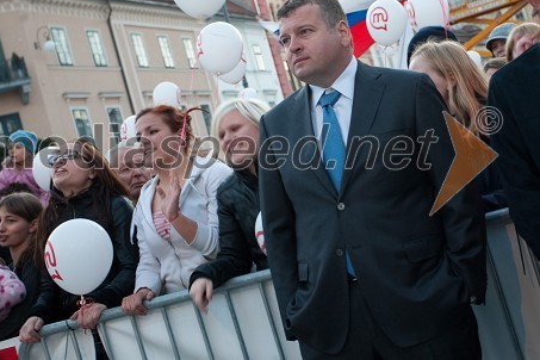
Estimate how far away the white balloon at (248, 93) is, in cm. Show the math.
Opposite edges: (238, 95), (259, 95)
Physical span ~ 24.8 cm
Apparent span = 259 - 238 = 21 px
Focal length ~ 870 px
Distance from the camera = focal length * physical span / apparent span = 870 * 24.8 / 21 = 1027.4 cm
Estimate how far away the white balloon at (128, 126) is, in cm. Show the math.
Opposite edges: (127, 116), (128, 139)
Physical span ~ 24.3 cm
Apparent span = sqrt((128 - 127)**2 + (139 - 116)**2) = 23 px
Distance from the camera = focal length * physical span / apparent span = 870 * 24.3 / 23 = 919.2 cm
